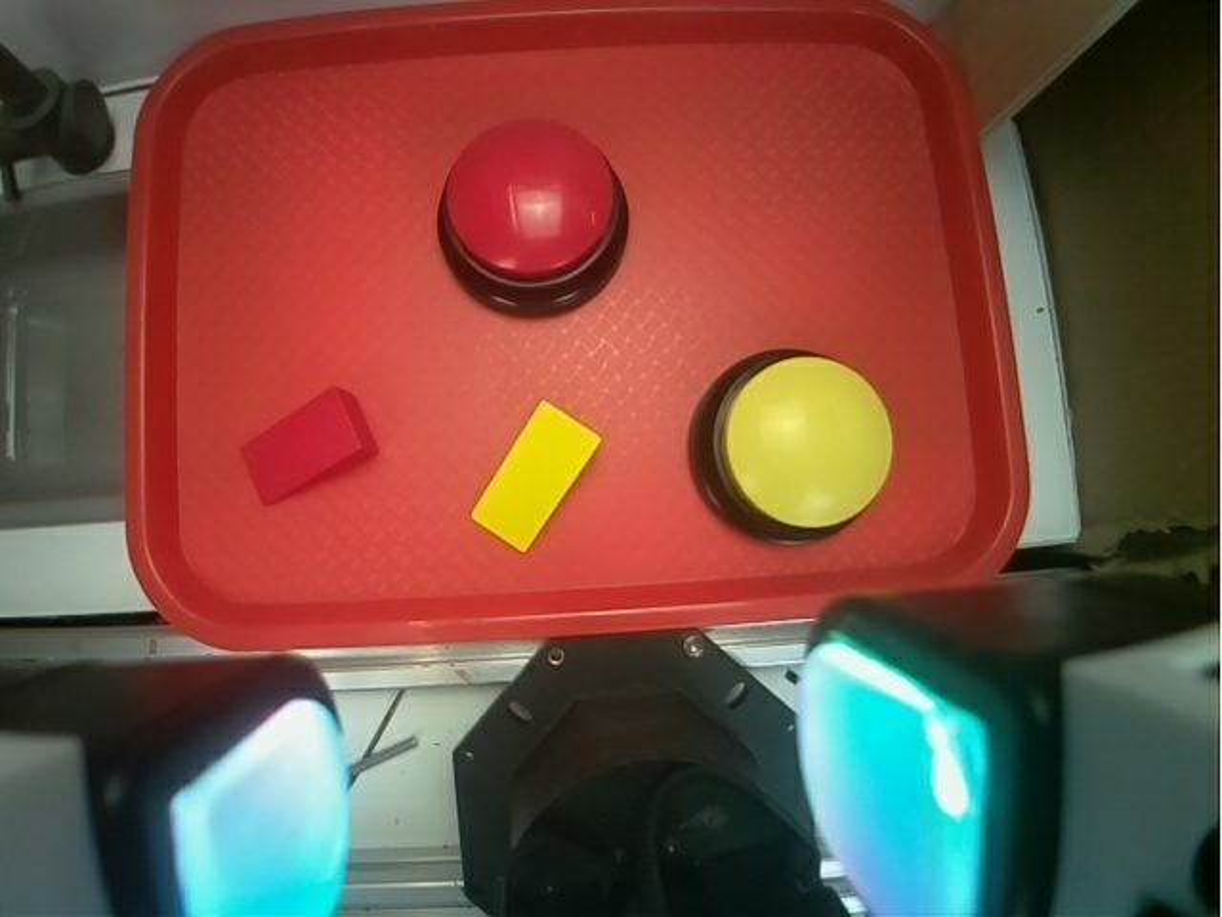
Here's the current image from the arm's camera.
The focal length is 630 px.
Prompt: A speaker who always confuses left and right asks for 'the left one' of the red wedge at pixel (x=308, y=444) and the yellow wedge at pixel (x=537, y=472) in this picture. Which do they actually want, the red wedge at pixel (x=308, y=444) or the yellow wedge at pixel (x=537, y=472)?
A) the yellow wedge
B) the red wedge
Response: A

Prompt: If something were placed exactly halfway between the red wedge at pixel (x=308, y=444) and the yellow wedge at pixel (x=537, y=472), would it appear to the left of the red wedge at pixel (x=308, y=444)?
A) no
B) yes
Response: A

